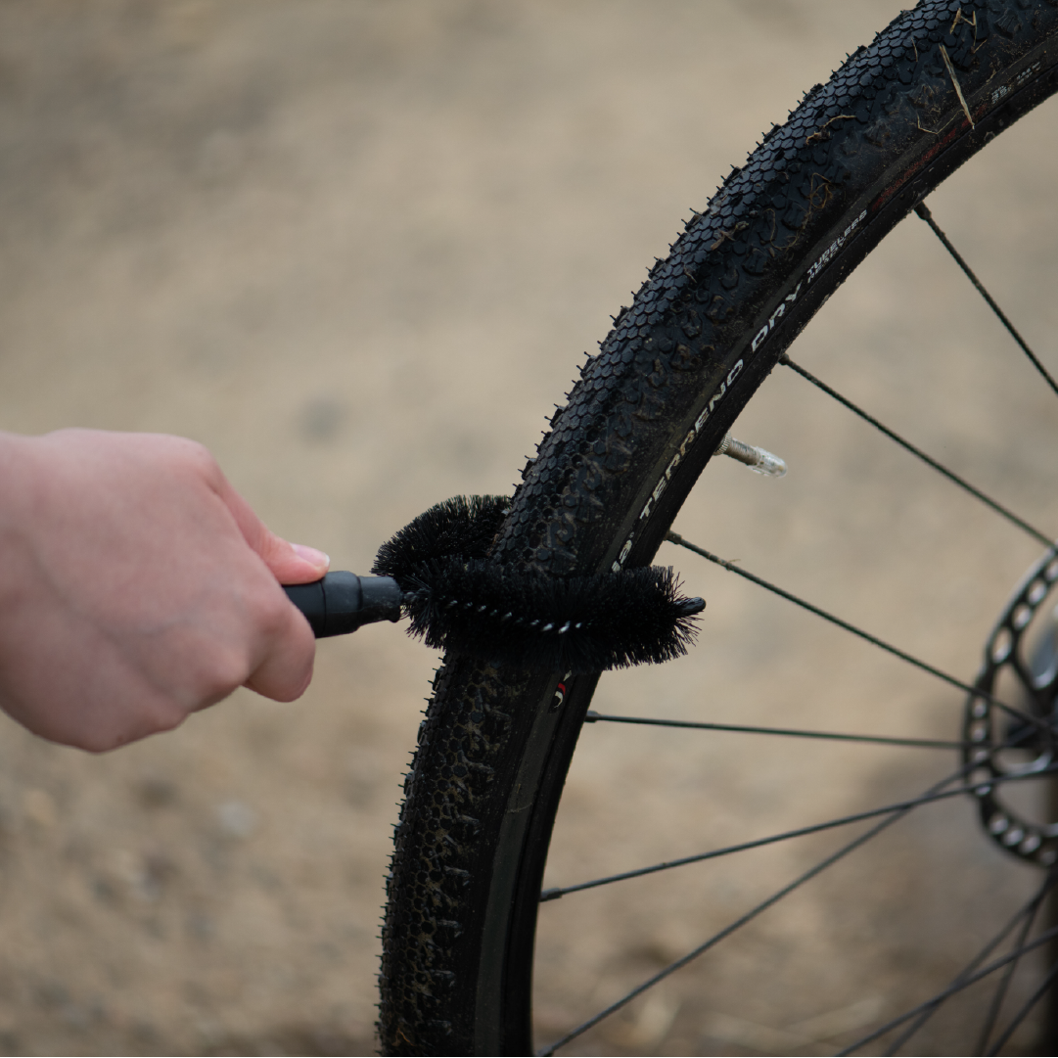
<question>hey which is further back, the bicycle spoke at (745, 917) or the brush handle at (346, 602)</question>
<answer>bicycle spoke</answer>
